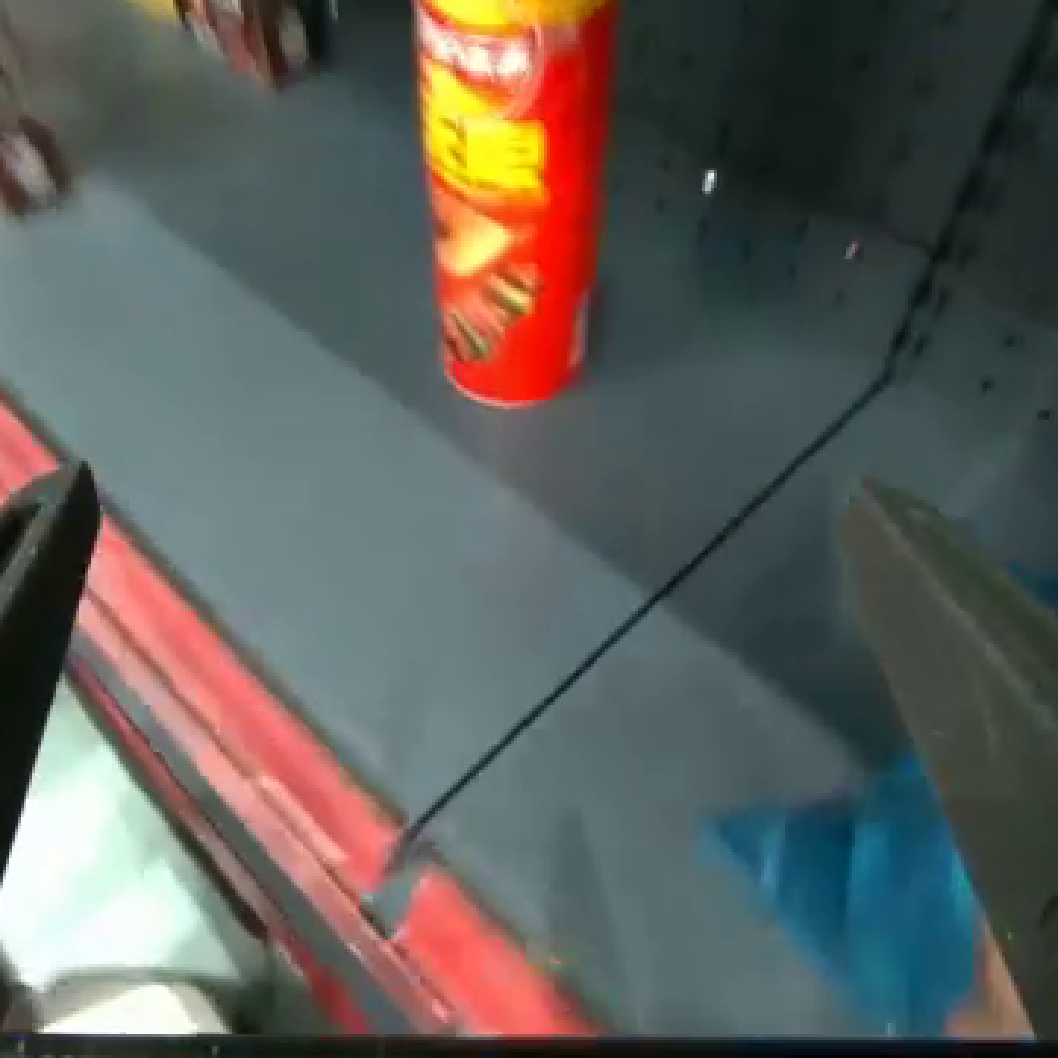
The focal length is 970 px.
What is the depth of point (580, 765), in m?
0.337
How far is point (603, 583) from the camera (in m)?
0.379
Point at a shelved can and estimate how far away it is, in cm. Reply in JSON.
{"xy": [515, 54], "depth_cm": 32.0}
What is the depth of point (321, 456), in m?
0.431
